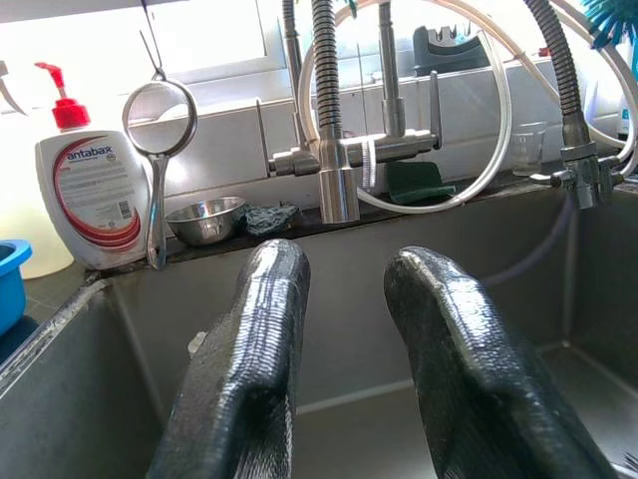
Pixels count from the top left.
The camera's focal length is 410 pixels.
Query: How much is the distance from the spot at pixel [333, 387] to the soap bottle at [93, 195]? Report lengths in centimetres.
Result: 34 centimeters
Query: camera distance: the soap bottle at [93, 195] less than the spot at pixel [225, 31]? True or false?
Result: true
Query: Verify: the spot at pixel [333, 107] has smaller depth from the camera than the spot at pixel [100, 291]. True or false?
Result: true
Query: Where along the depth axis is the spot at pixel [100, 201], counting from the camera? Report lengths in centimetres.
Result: 39 centimeters
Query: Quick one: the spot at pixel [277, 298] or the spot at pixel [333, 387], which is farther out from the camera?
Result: the spot at pixel [333, 387]
